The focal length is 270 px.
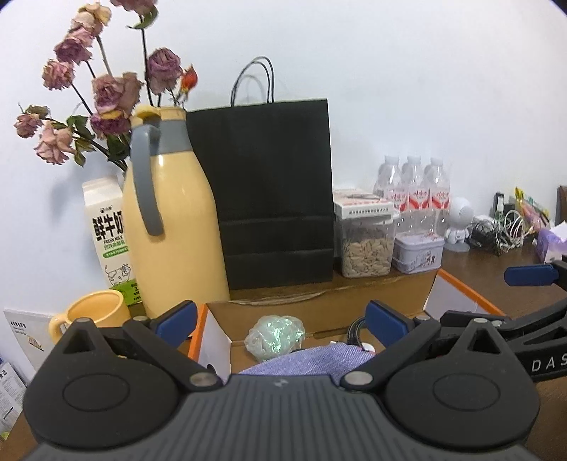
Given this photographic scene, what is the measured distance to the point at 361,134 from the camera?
1.742 feet

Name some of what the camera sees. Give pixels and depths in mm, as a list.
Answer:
- soft lilac cloth [301,362]: 224 mm

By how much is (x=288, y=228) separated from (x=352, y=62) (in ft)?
1.300

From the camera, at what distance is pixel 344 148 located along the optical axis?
1.765ft

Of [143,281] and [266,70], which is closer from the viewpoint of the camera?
[143,281]

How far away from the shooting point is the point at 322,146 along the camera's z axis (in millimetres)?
416

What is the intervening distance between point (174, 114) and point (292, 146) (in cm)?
20.0

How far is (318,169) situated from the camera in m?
0.428

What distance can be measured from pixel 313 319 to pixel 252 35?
0.558 meters

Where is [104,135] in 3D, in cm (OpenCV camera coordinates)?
(-32.5, -18.5, 37.8)

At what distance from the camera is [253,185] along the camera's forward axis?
17.30 inches

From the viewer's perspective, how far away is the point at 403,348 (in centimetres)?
7.1

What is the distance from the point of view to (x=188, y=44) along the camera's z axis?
0.435 m

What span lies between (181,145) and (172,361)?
305mm

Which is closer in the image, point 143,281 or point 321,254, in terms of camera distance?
point 143,281

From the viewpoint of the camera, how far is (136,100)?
32.5cm

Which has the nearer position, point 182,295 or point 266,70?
point 182,295

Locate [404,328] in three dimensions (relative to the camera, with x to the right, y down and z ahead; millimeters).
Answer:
(51, 38, 98)
